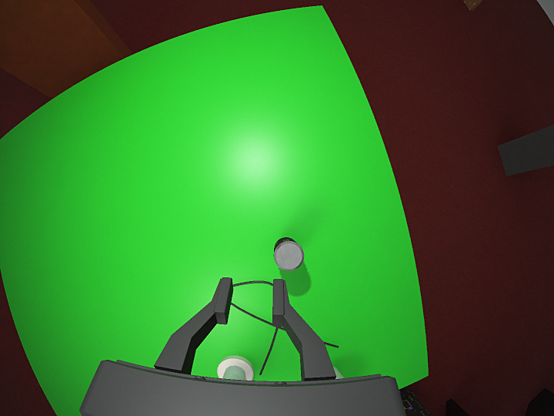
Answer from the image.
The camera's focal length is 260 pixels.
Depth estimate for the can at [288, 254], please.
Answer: Depth: 441 mm.
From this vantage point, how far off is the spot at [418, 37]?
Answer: I'd estimate 1327 mm.
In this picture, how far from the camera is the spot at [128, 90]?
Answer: I'd say 597 mm.
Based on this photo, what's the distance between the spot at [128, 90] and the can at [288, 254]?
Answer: They're about 619 mm apart.
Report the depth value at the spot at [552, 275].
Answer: The depth is 1229 mm.
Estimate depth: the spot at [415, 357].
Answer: About 557 mm from the camera.
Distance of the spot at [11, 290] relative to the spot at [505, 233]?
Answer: It comes to 2592 mm.
